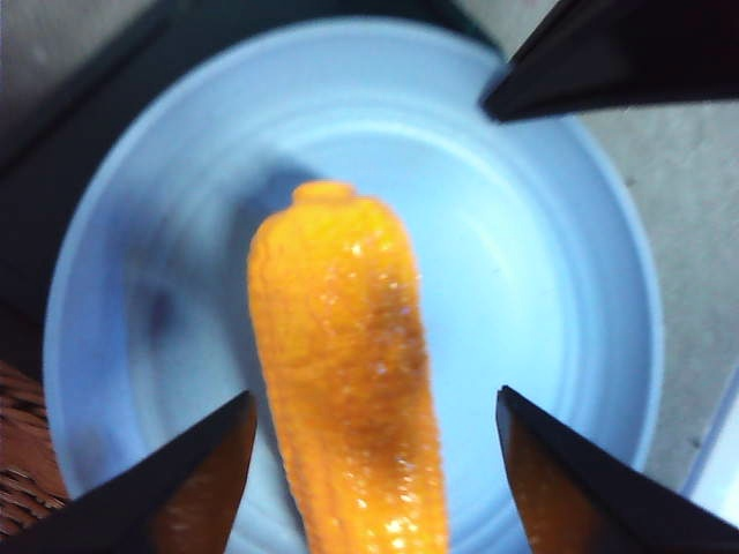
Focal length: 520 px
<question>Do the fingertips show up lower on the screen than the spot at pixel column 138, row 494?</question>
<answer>no</answer>
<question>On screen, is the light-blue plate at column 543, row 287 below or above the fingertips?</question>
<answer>above</answer>
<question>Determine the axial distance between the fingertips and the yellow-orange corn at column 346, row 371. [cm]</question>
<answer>2.8 cm</answer>
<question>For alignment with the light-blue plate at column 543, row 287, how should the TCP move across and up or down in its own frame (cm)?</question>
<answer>8.5 cm to the right, 3.0 cm down</answer>
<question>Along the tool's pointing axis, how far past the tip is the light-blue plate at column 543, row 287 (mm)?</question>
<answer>150 mm</answer>
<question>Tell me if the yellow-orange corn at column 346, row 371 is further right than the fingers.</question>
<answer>no</answer>
